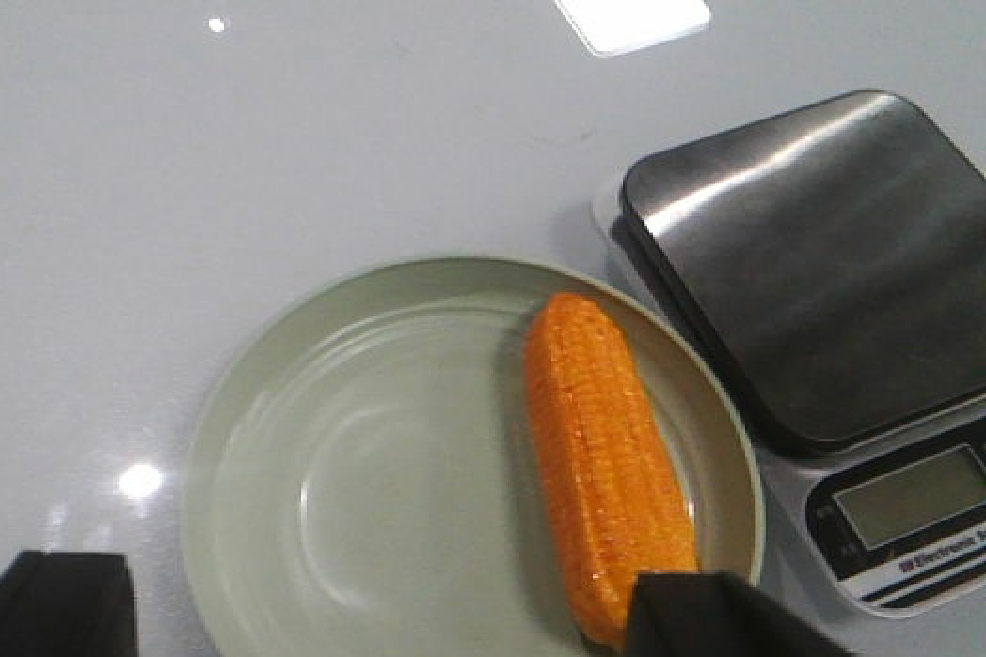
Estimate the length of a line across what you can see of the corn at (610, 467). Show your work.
Actual size ≈ 4.4 cm
Opposite edges: (540, 485), (668, 453)
Size in pixels = √((668 - 540)² + (485 - 453)²) = 132 px
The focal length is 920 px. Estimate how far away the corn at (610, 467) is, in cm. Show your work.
Distance = focal length · actual size / size in pixels = 920 · 4.4 / 132 = 30.7 cm
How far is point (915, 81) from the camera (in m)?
0.45
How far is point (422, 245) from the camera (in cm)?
40.7
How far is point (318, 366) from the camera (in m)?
0.36
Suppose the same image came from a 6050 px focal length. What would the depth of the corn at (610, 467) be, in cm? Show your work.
Distance = focal length · actual size / size in pixels = 6050 · 4.4 / 132 = 201.7 cm
